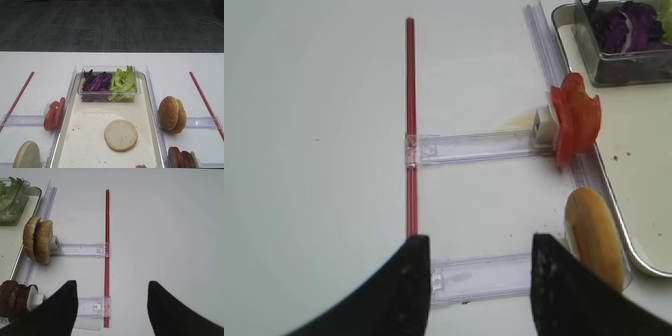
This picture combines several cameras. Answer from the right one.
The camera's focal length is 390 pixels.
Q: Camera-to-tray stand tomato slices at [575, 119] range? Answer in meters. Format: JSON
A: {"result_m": 0.367}
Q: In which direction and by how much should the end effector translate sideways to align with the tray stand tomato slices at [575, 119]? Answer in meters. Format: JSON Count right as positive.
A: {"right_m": 0.092}
